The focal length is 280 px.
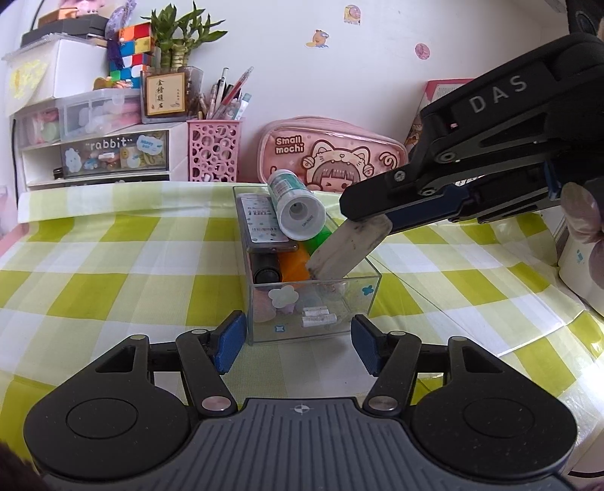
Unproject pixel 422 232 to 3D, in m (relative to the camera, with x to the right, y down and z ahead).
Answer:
(0.156, -0.029, 0.340)

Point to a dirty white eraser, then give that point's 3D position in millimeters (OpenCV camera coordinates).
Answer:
(347,247), at (23, -4, 143)

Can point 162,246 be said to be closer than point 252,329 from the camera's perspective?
No

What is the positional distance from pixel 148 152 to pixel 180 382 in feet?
0.813

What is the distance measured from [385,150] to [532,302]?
0.947 feet

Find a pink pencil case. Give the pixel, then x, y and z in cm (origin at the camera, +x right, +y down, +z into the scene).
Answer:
[332,150], at (4.2, -14.2, 36.8)

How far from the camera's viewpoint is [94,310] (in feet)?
0.511

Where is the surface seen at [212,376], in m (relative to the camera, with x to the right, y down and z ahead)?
(-0.025, 0.034, 0.071)

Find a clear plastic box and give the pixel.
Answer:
[362,298]

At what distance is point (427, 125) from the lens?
76 mm

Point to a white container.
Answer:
(577, 264)

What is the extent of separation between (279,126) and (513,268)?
13.82 inches

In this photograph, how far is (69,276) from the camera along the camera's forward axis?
18.0 centimetres

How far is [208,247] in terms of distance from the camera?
0.249 m

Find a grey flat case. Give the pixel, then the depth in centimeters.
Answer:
(261, 223), 18.8 centimeters

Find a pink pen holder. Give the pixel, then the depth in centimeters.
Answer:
[214,150], 36.7 centimeters

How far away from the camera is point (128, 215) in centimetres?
27.8

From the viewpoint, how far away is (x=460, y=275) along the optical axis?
0.254 meters

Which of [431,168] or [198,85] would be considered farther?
[198,85]

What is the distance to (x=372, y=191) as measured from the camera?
0.392ft

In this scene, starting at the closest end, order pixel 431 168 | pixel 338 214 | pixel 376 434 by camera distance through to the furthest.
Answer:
pixel 376 434 < pixel 431 168 < pixel 338 214

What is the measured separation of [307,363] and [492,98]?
15.1 cm

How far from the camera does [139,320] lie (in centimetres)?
15.9
